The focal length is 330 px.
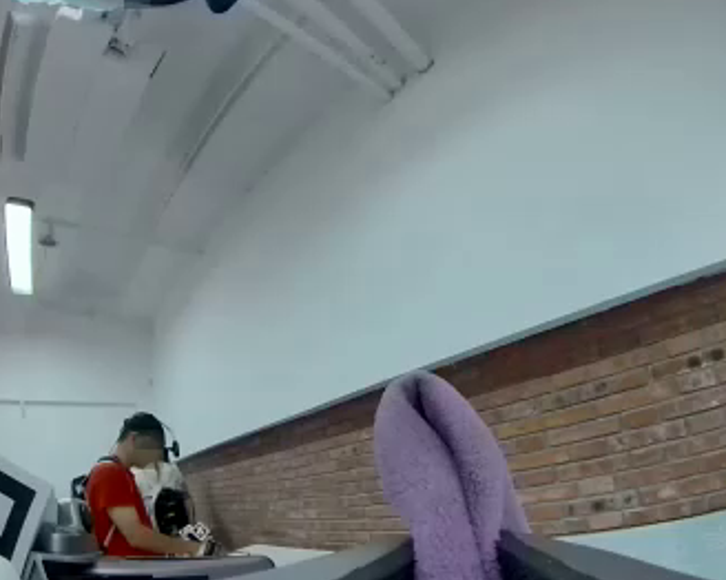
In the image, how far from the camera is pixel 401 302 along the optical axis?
4.023 ft

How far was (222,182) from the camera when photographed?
8.054ft

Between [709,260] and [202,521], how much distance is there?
3700mm

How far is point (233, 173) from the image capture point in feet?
7.88

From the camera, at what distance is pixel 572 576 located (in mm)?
47

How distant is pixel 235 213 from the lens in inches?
101.05

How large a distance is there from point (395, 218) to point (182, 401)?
2.48 meters

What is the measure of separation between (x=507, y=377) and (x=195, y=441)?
245.4cm

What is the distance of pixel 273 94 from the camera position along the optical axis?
6.348ft

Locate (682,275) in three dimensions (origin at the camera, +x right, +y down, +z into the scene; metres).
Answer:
(0.778, -0.082, 0.600)

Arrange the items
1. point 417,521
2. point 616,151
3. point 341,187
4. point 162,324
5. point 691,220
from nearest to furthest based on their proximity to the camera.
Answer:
1. point 417,521
2. point 691,220
3. point 616,151
4. point 341,187
5. point 162,324

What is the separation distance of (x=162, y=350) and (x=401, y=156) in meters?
3.19

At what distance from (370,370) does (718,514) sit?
4.059ft

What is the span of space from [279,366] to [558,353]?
132.9 centimetres

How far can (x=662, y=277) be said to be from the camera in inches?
24.77

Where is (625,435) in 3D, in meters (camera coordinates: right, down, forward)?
(0.724, 0.390, 0.681)

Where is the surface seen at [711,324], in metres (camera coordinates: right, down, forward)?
(0.929, 0.041, 0.592)

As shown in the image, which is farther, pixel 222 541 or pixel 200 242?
pixel 200 242

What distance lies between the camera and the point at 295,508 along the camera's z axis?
1.63 metres

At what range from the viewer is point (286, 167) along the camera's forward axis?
2155 millimetres

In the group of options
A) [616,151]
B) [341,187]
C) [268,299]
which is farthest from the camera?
[268,299]

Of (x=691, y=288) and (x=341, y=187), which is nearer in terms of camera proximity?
(x=691, y=288)

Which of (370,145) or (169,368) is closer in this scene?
(370,145)
